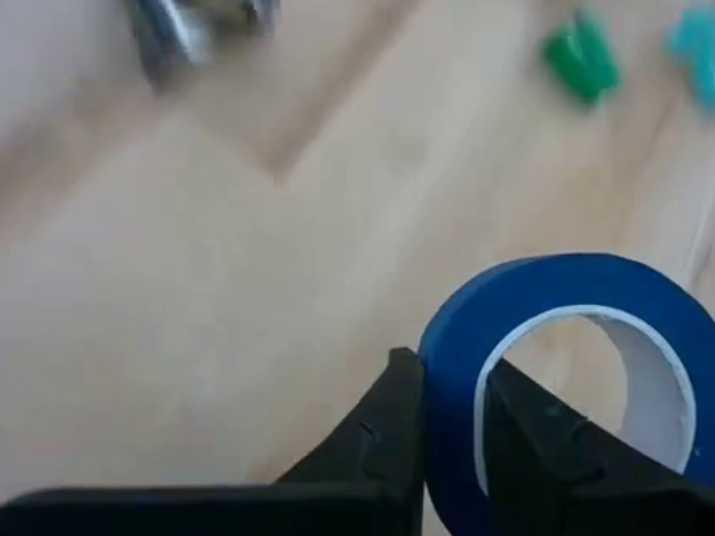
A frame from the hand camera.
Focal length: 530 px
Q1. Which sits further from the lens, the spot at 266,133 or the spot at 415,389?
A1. spot at 266,133

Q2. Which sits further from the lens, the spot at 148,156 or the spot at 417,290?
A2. spot at 417,290

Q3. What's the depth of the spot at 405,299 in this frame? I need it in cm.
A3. 21.2

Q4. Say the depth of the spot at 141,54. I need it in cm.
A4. 19.3

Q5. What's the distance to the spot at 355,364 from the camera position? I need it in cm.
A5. 19.7

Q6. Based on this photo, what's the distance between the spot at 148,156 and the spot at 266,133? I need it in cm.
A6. 4.3

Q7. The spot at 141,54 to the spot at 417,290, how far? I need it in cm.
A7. 13.1

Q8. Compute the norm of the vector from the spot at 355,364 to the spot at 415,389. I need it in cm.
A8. 11.3

